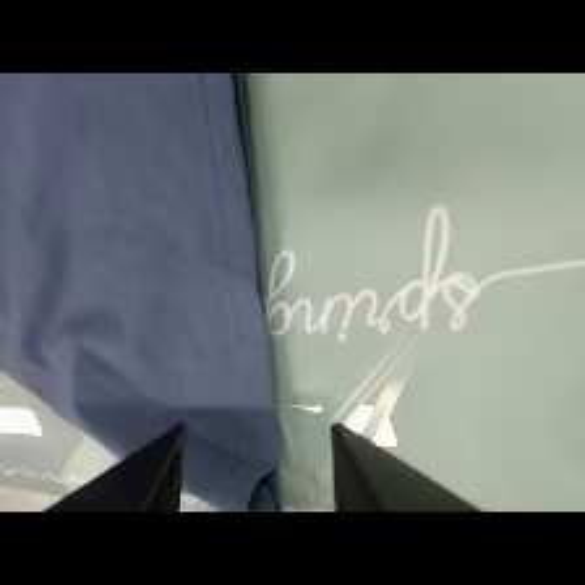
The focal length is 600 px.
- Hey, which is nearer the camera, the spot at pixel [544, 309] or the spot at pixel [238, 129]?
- the spot at pixel [544, 309]
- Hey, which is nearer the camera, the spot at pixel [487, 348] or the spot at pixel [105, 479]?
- the spot at pixel [105, 479]
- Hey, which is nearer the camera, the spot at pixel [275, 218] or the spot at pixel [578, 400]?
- the spot at pixel [578, 400]
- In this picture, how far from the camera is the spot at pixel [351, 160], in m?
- 0.22 meters
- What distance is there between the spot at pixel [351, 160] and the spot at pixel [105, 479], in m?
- 0.14 meters
